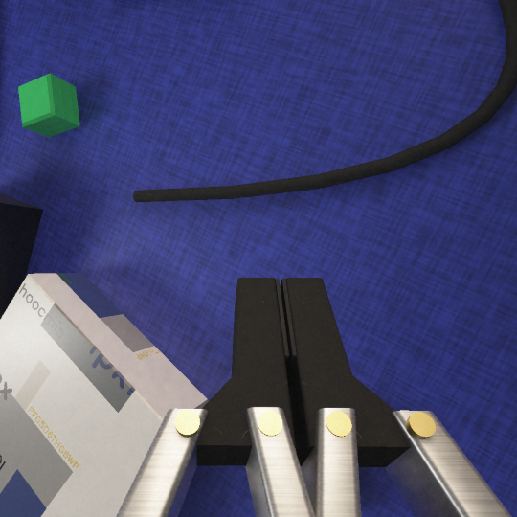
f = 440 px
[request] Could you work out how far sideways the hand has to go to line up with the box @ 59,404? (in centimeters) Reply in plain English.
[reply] Taken left-right from the claw, the box @ 59,404 is located 8.2 cm to the left.
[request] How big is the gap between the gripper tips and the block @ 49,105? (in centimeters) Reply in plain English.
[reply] From the fingertips, the distance to the block @ 49,105 comes to 17.5 cm.
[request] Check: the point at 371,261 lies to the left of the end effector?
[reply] No
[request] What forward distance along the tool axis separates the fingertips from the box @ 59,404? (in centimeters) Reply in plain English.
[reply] Projected onto the approach axis, the distance from the fingertips to the box @ 59,404 comes to 1.1 cm.
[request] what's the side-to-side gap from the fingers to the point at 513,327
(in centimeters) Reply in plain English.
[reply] To line the gripper up with the point at 513,327, it needs to move 9.7 cm to the right.
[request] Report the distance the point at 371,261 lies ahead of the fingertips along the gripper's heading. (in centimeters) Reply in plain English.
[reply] Looking down the gripper's axis, the fingertips are behind the point at 371,261 by 5.3 cm.
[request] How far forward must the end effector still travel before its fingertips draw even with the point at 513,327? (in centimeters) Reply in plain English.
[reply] For the fingertips to be even with the point at 513,327, the arm must advance 2.1 cm.
